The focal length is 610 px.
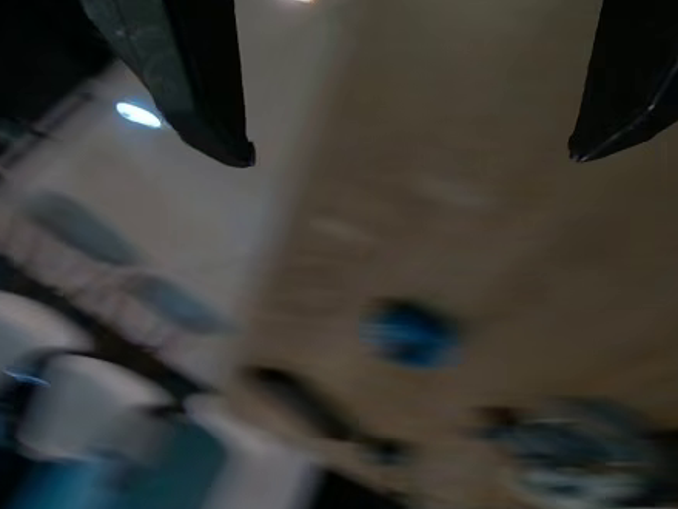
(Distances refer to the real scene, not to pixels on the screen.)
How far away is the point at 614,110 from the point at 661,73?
0.59 inches

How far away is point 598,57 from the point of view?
0.317 feet

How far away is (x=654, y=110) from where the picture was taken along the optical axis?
0.082 metres

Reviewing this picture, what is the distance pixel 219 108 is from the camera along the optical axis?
8.8 cm

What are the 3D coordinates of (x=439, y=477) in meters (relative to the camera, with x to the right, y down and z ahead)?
(0.143, 0.315, 0.875)

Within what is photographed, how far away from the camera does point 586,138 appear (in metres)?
0.103

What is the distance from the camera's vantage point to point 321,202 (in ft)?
1.338

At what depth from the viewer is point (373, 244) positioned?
0.423 metres

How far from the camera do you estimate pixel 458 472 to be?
0.841 metres

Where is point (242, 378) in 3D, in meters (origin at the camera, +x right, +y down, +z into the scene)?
(-0.133, 0.171, 0.862)

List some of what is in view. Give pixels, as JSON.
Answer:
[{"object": "blurred table", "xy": [483, 232]}]

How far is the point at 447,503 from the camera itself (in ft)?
3.137

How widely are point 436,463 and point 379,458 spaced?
0.313 feet
